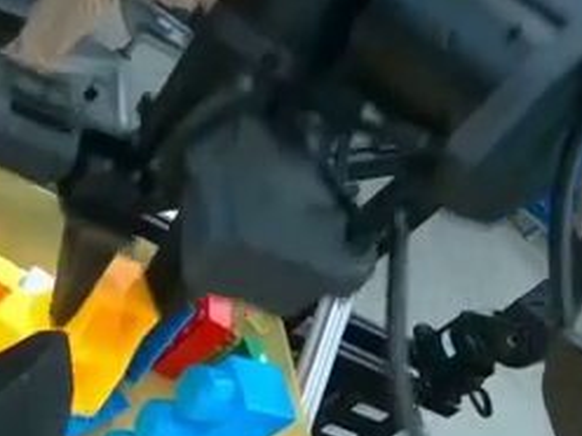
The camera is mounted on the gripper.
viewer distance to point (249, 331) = 56 cm
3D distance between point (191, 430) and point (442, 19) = 24 cm
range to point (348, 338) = 76 cm
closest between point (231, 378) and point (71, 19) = Point (231, 378)
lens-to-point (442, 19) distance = 23 cm
